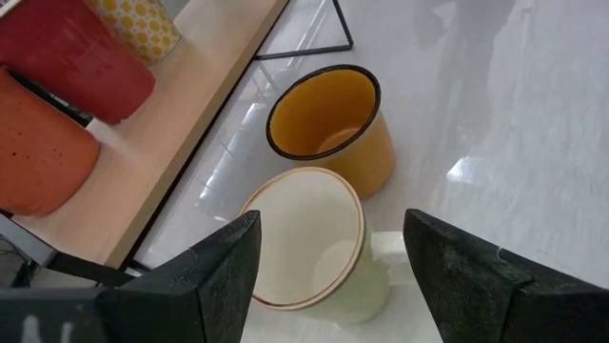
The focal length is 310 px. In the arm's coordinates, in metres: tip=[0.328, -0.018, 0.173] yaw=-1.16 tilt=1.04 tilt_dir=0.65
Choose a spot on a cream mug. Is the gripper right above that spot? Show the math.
Cream mug: pixel (309, 242)
Spot straight below the gripper: (408, 327)
Error right in the image ~ -0.039 m
Error up in the image ~ 0.032 m
Image right, in the arm's axes = (cos(yaw), sin(yaw)) = (cos(-1.16), sin(-1.16)) = (0.399, -0.917)
Image up, in the arm's axes = (-sin(yaw), cos(yaw)) = (0.917, 0.399)
Move = error right * image right + error up * image up = -0.039 * (0.399, -0.917) + 0.032 * (0.917, 0.399) = (0.014, 0.049) m
Goal = tip + move = (0.328, -0.018) + (0.014, 0.049) = (0.342, 0.031) m
Length of the move = sqrt(0.014**2 + 0.049**2) = 0.051 m
Lined up (within 0.02 m)? 0.051 >= 0.02, so no
